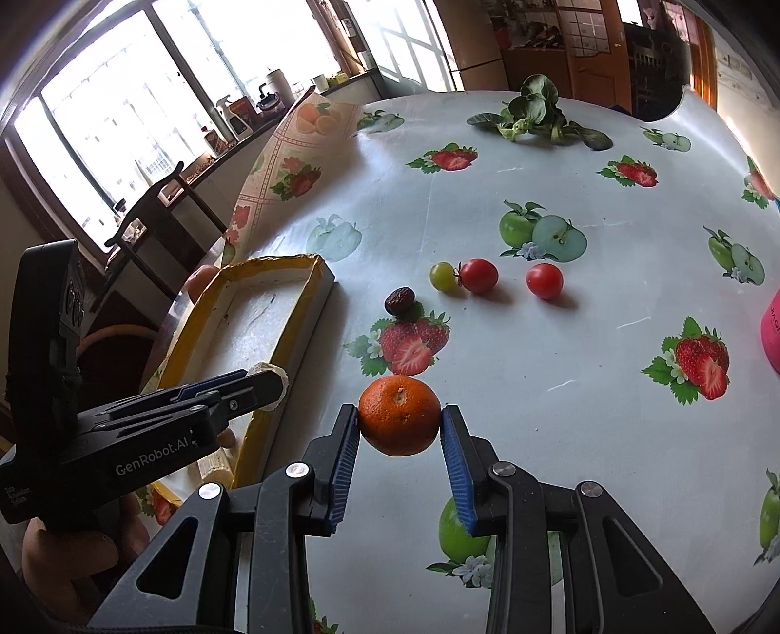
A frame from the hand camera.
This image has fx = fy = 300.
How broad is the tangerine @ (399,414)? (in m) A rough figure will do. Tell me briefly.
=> Around 0.03 m across.
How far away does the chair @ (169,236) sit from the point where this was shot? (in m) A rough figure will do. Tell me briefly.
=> It's about 0.91 m away.
